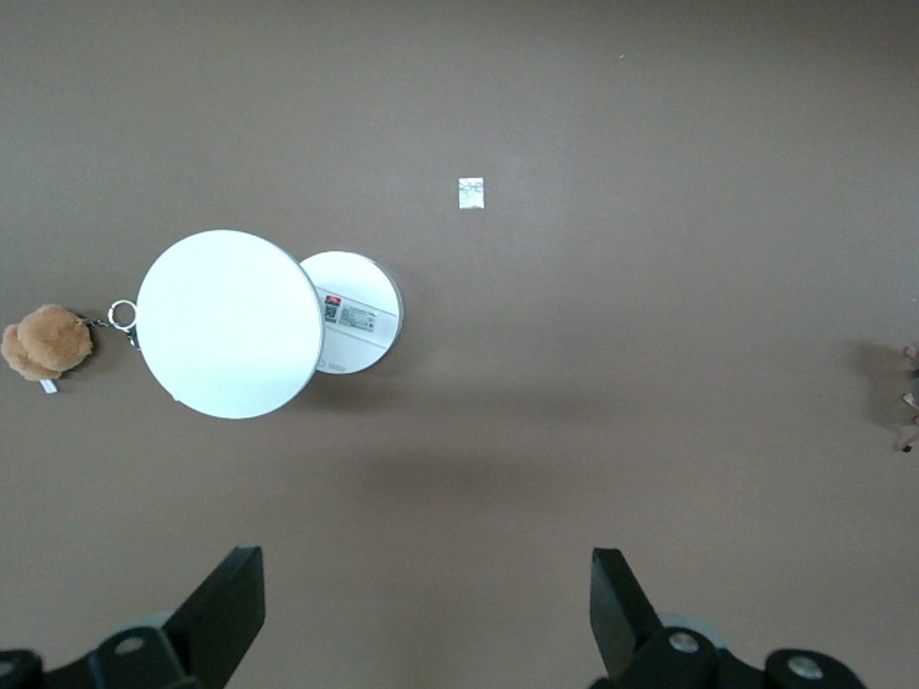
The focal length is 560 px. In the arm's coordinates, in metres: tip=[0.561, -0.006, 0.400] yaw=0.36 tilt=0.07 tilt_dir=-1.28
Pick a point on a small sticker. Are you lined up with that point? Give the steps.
Small sticker: at (470, 193)
Where the gripper would land: (455, 349)
Error right in the picture ≈ 0.019 m
Error up in the picture ≈ 0.154 m
Picture right, in the arm's axes = (cos(yaw), sin(yaw)) = (cos(0.36), sin(0.36)) = (0.936, 0.352)
Picture up, in the arm's axes = (-sin(yaw), cos(yaw)) = (-0.352, 0.936)
Move = error right × picture right + error up × picture up = 0.019 × (0.936, 0.352) + 0.154 × (-0.352, 0.936) = (-0.036, 0.151) m
New position = tip + move = (0.561, -0.006) + (-0.036, 0.151) = (0.525, 0.145) m
Length of the move = √((-0.036)² + 0.151²) = 0.155 m
Lined up (within 0.02 m)? 0.155 ≥ 0.02, so no
